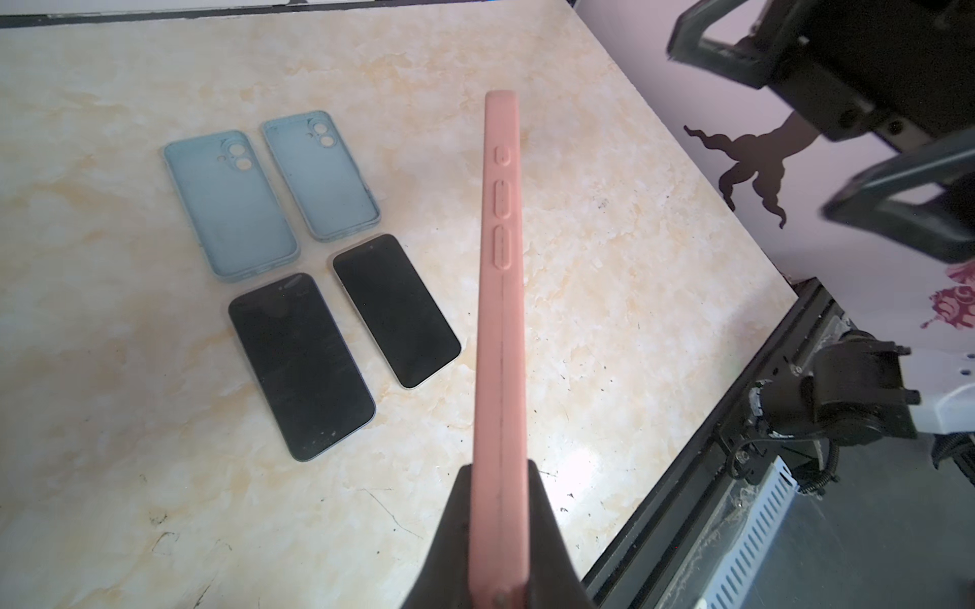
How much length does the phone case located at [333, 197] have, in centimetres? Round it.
15
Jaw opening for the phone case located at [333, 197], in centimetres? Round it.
7
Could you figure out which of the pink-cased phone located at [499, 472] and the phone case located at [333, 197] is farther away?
phone case
